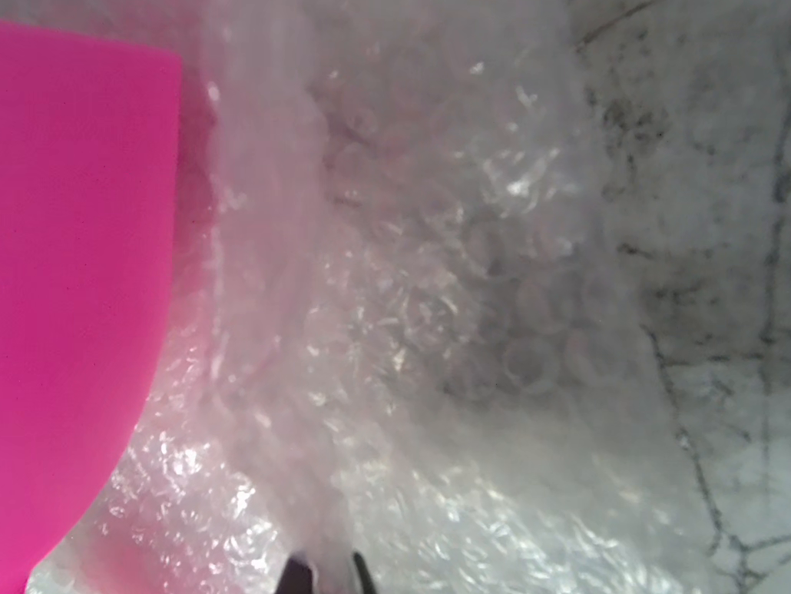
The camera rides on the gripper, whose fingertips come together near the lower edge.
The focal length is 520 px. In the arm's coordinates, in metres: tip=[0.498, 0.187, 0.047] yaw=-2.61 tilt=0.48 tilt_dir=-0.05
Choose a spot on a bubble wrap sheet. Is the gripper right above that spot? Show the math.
Bubble wrap sheet: at (408, 397)
Going straight down, the gripper lands at: (381, 495)
Offset right in the picture ≈ 0.005 m
Offset up in the picture ≈ 0.025 m
Picture right, in the arm's axes = (cos(yaw), sin(yaw)) = (cos(-2.61), sin(-2.61)) = (-0.862, -0.507)
Picture up, in the arm's axes = (-sin(yaw), cos(yaw)) = (0.507, -0.862)
Move = offset right × picture right + offset up × picture up = 0.005 × (-0.862, -0.507) + 0.025 × (0.507, -0.862) = (0.008, -0.024) m
New position = tip + move = (0.498, 0.187) + (0.008, -0.024) = (0.506, 0.163) m
Distance to move = √(0.008² + (-0.024)²) = 0.025 m
Lined up (within 0.02 m)? 0.025 ≥ 0.02, so no
